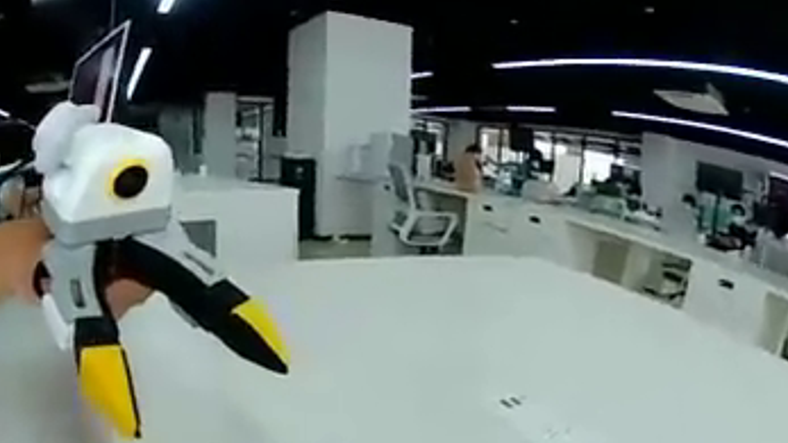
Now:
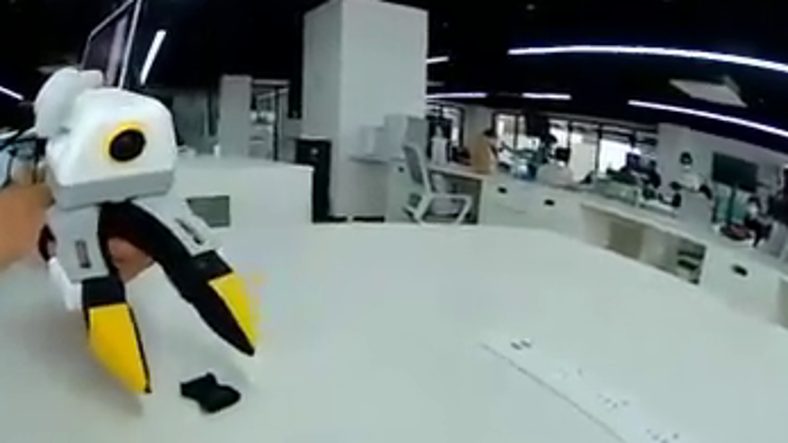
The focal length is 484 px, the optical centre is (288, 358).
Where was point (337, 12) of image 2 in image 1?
[322, 29]
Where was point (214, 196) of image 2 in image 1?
[201, 220]
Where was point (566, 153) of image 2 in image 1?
[550, 165]
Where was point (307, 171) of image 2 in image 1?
[293, 193]
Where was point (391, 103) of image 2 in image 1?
[376, 120]
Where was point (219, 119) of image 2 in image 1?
[204, 136]
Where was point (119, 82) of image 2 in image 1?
[109, 106]
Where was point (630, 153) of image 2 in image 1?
[613, 164]
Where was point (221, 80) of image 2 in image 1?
[206, 97]
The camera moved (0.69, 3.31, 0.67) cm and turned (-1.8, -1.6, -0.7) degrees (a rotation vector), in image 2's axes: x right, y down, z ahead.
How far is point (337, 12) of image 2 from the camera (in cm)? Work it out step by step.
In image 1: (322, 29)
Lens distortion: too large to triangulate
Estimated depth ~ 386.8 cm
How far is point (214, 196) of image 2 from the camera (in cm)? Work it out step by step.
In image 1: (201, 220)
Lens distortion: too large to triangulate
Estimated depth ~ 198.0 cm
